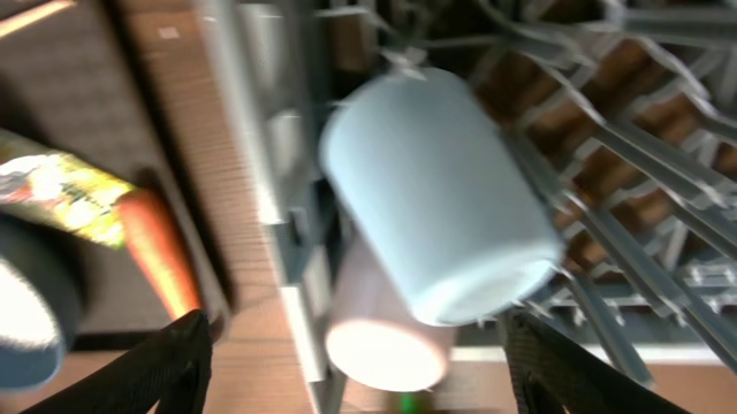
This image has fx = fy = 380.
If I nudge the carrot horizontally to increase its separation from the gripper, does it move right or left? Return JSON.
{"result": "left"}

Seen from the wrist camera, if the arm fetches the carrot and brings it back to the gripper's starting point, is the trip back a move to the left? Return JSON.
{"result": "no"}

